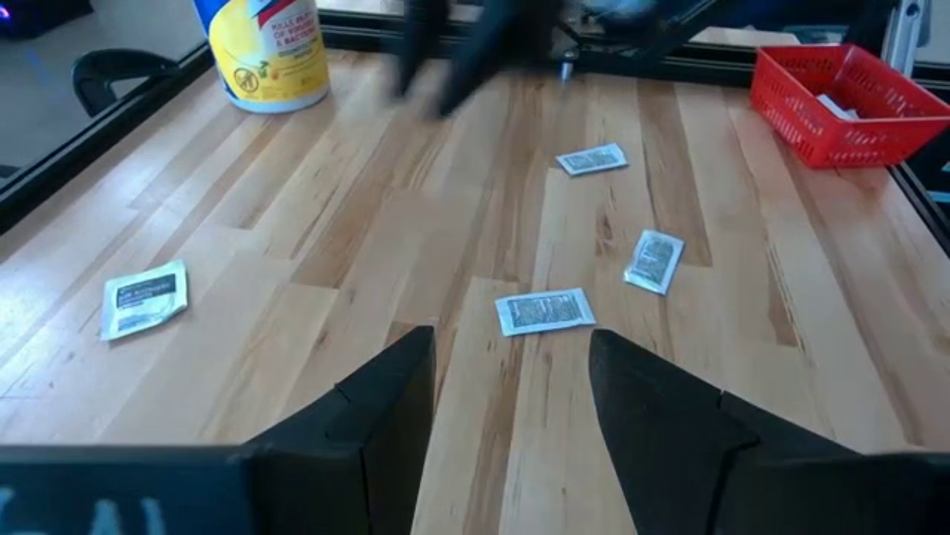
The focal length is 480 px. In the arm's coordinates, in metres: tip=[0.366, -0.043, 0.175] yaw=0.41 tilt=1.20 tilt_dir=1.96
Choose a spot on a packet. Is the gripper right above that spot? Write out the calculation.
Packet: at (545, 309)
Where the gripper would land: below the picture
Error right in the picture ≈ 0.042 m
Error up in the picture ≈ 0.157 m
Picture right, in the arm's axes = (cos(yaw), sin(yaw)) = (cos(0.41), sin(0.41)) = (0.917, 0.399)
Picture up, in the arm's axes = (-sin(yaw), cos(yaw)) = (-0.399, 0.917)
Move = error right × picture right + error up × picture up = 0.042 × (0.917, 0.399) + 0.157 × (-0.399, 0.917) = (-0.024, 0.161) m
New position = tip + move = (0.366, -0.043) + (-0.024, 0.161) = (0.342, 0.118) m
Length of the move = √((-0.024)² + 0.161²) = 0.163 m
Lined up (within 0.02 m)? 0.163 ≥ 0.02, so no
